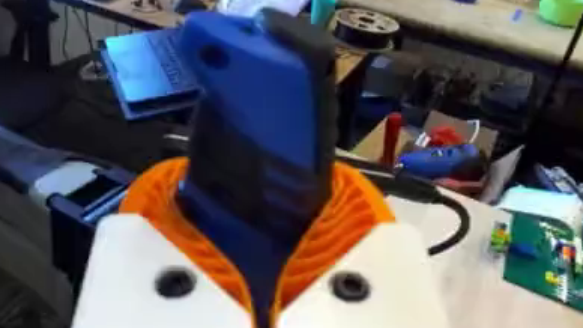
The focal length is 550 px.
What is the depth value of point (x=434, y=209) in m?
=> 0.82
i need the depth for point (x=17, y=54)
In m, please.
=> 2.04
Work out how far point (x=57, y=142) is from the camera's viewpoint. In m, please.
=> 2.39
